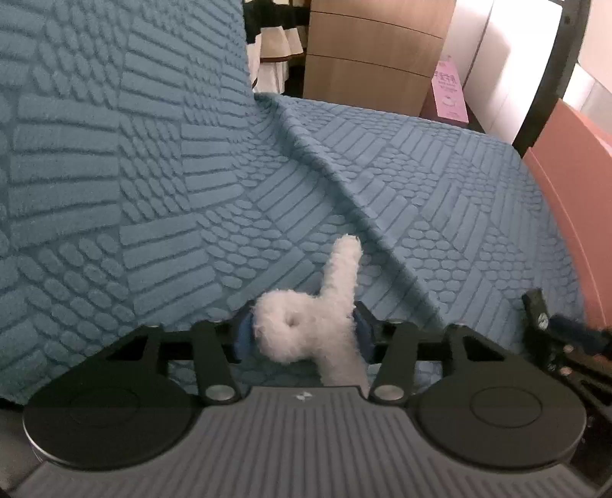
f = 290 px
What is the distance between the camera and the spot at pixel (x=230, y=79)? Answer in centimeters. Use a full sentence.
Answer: The image puts the spot at pixel (x=230, y=79) at a depth of 24 cm.
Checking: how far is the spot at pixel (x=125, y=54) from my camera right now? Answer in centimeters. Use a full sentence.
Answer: In camera coordinates, the spot at pixel (x=125, y=54) has a depth of 11 cm.
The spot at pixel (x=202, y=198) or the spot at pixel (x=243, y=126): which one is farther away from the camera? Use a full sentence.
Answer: Looking at the spot at pixel (x=202, y=198) and the spot at pixel (x=243, y=126), the one further back is the spot at pixel (x=243, y=126).
